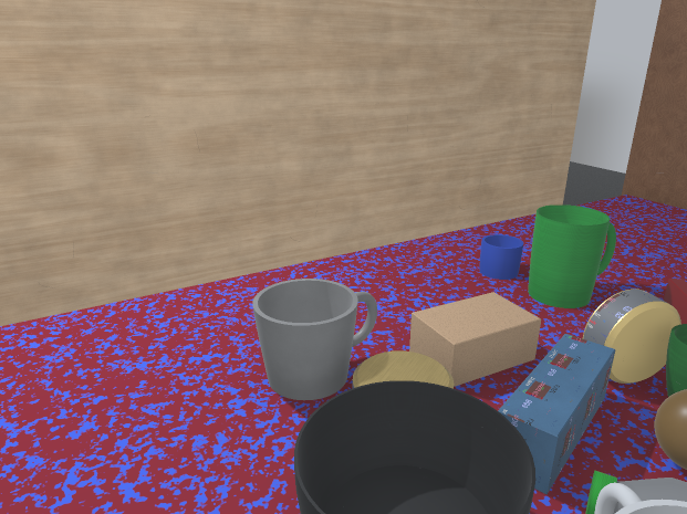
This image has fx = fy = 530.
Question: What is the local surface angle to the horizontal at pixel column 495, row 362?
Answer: around 90 degrees

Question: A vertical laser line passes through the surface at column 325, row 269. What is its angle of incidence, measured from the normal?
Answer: around 0 degrees

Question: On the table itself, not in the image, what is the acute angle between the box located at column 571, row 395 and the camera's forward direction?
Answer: around 40 degrees

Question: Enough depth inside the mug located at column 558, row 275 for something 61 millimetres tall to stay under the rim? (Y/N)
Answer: Y

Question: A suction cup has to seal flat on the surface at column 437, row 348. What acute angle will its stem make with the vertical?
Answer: around 90 degrees

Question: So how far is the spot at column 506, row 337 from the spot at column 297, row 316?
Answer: around 201 millimetres

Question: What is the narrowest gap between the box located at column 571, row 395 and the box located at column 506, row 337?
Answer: around 36 millimetres

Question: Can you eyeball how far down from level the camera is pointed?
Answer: around 22 degrees

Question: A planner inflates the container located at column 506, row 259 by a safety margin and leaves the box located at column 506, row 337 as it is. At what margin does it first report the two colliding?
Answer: around 143 millimetres

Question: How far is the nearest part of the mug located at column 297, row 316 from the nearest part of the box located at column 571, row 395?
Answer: around 142 millimetres

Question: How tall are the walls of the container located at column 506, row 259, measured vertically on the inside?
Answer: around 39 millimetres

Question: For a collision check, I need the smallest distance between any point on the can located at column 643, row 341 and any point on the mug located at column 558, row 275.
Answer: around 112 millimetres

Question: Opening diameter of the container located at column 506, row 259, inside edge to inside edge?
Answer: around 48 millimetres

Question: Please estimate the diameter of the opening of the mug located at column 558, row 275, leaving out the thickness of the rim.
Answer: around 78 millimetres

